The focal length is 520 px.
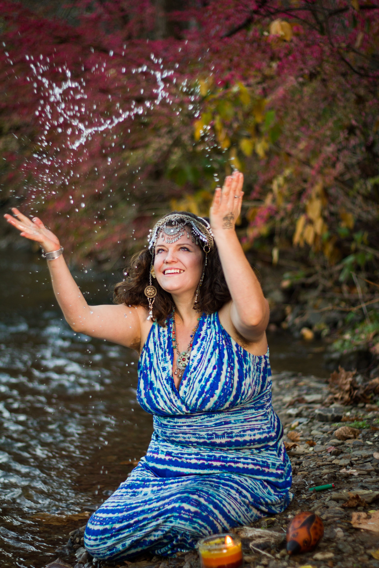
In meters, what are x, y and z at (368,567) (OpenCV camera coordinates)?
(0.66, 1.05, 1.92)

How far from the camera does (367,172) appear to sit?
18.4 ft

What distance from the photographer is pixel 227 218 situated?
92.4 inches

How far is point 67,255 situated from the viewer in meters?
10.8

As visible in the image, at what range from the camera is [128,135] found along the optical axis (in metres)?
8.20

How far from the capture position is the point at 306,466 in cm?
327

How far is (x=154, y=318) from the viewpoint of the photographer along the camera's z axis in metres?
3.02

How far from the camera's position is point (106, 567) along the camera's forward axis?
2.56m

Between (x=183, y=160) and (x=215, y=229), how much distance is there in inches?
227

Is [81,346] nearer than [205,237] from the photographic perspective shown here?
No

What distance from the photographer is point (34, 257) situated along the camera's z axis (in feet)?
66.7

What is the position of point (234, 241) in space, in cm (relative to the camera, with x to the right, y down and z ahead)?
(20, -19, 235)

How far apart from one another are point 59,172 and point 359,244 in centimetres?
535

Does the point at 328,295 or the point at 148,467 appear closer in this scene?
the point at 148,467

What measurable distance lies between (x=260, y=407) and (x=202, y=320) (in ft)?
1.85

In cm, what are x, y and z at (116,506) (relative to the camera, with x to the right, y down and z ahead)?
(-36, 111, 259)

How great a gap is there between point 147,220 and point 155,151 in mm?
1969

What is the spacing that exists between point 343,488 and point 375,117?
371 centimetres

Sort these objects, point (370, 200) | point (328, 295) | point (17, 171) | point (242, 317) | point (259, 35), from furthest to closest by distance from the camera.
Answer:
point (17, 171), point (328, 295), point (370, 200), point (259, 35), point (242, 317)

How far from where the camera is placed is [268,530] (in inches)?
92.7

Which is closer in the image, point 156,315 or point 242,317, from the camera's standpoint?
point 242,317

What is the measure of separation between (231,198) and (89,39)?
5.58 meters

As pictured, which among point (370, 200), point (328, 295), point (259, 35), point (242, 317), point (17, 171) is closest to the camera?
point (242, 317)
